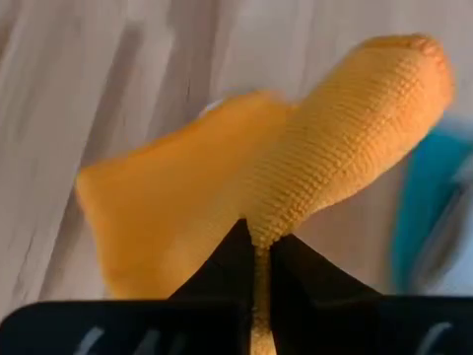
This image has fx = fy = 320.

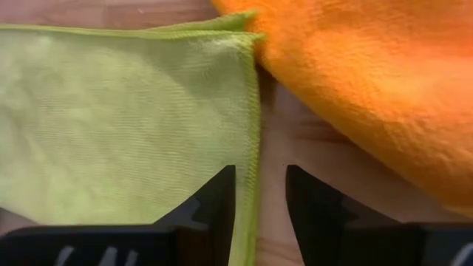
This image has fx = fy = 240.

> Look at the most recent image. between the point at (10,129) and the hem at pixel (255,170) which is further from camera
The more distant is the point at (10,129).
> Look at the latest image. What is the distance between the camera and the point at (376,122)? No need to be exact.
6 cm, roughly.
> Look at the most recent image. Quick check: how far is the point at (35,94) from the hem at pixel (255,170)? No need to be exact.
I get 17 cm.
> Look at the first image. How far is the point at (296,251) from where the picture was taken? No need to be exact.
Somewhere near 8 cm.
